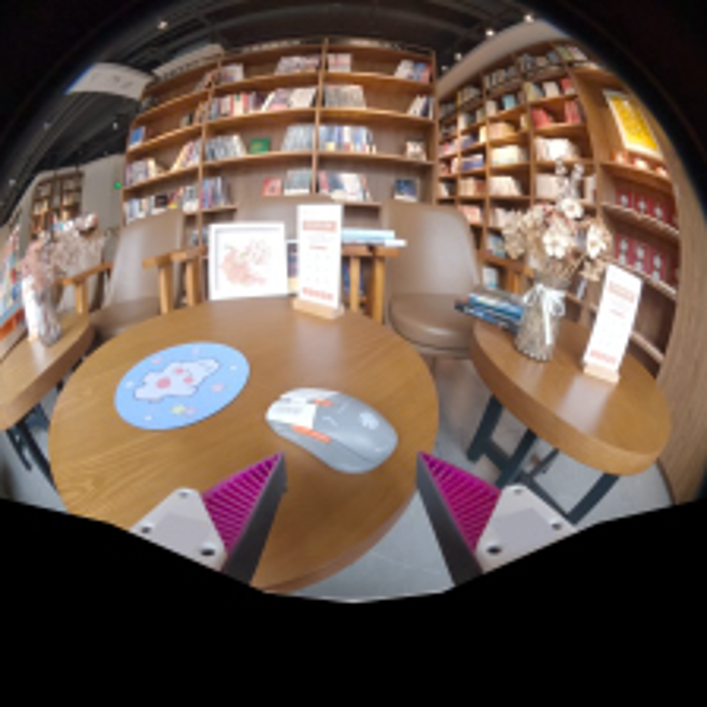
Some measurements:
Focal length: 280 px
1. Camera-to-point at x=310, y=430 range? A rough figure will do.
22 centimeters
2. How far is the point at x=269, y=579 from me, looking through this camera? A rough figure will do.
13 centimeters
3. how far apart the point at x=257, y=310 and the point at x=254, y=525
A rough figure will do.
50 centimeters
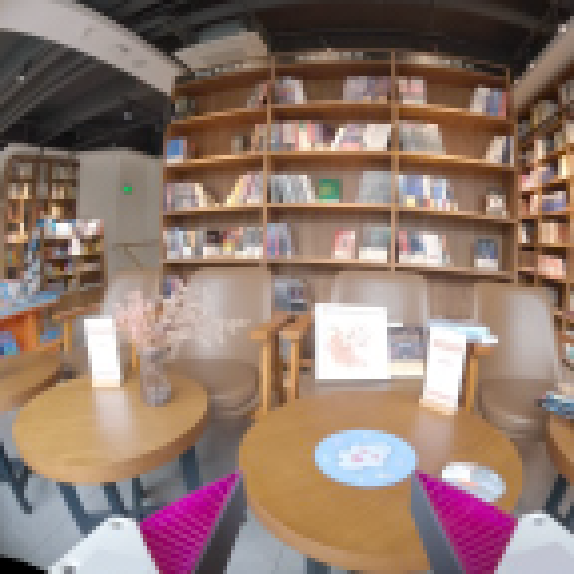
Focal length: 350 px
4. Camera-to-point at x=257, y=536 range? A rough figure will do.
94 centimeters
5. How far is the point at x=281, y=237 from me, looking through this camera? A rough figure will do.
245 centimeters
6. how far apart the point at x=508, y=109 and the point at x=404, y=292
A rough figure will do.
169 centimeters
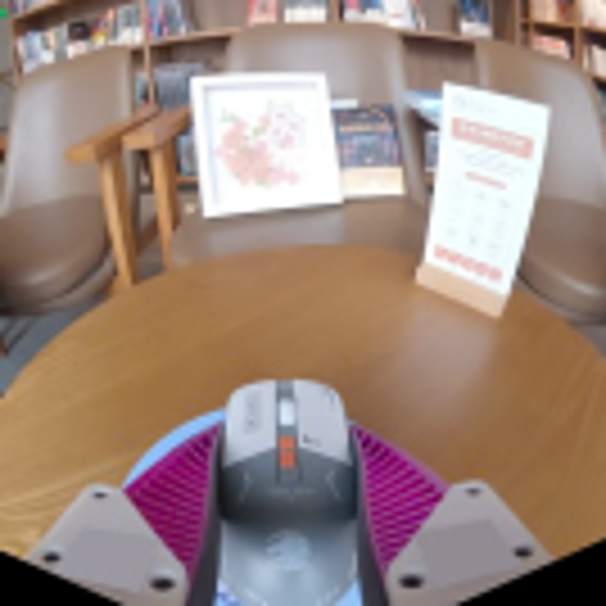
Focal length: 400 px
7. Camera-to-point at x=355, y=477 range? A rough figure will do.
12 centimeters
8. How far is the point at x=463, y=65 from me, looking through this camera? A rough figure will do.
165 centimeters
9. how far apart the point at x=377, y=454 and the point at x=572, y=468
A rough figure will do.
23 centimeters
